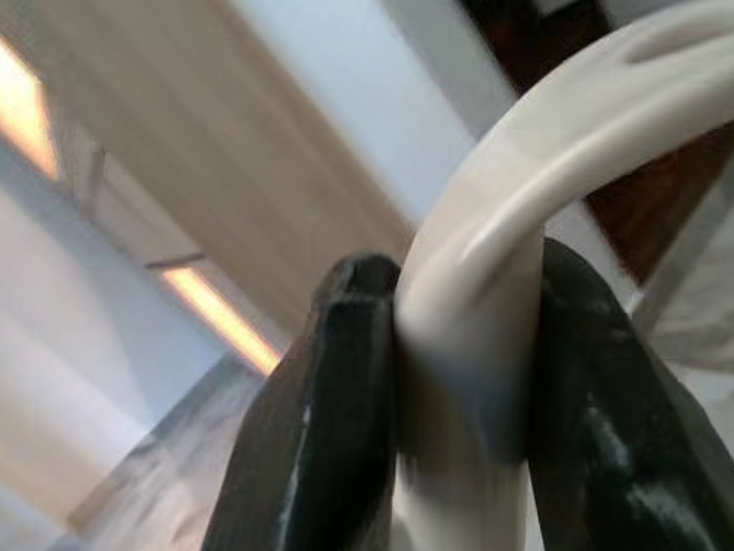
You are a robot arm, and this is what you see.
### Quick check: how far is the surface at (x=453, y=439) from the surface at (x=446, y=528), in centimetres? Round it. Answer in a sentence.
The distance from the surface at (x=453, y=439) to the surface at (x=446, y=528) is 2 cm.

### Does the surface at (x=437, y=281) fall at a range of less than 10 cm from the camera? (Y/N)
Y

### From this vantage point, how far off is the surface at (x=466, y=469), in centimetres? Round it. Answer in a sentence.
The surface at (x=466, y=469) sits 8 cm from the camera.

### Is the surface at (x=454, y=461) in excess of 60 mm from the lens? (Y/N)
Y

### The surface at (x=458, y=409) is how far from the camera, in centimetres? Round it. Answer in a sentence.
The surface at (x=458, y=409) is at a depth of 7 cm.

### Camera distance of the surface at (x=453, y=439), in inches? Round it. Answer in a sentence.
In this image, the depth of the surface at (x=453, y=439) is roughly 3 in.

